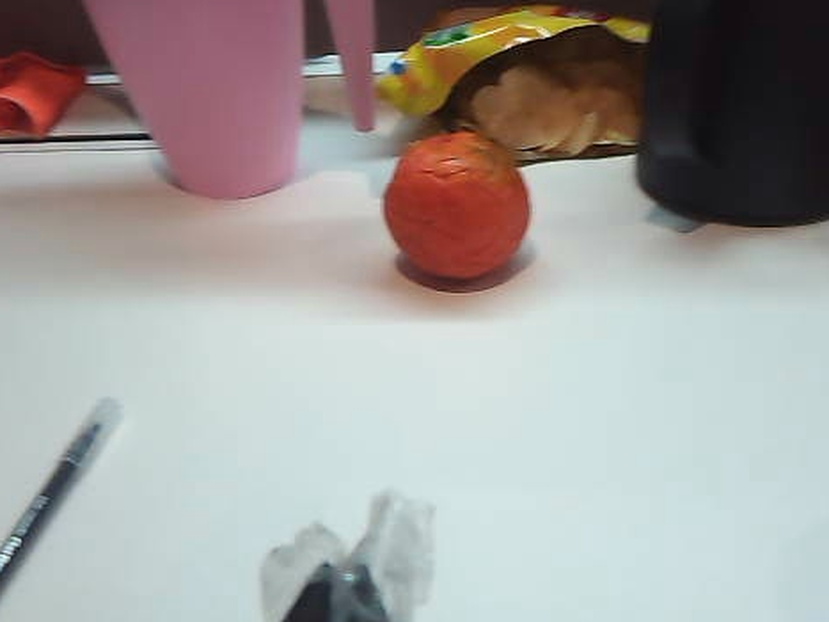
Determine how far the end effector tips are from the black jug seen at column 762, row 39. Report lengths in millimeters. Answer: About 366 millimeters.
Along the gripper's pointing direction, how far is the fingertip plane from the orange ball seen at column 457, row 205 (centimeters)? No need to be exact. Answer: 27 centimeters.
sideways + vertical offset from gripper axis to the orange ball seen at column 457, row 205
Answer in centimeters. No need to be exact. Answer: You'd move 2 centimeters to the right and 9 centimeters down.
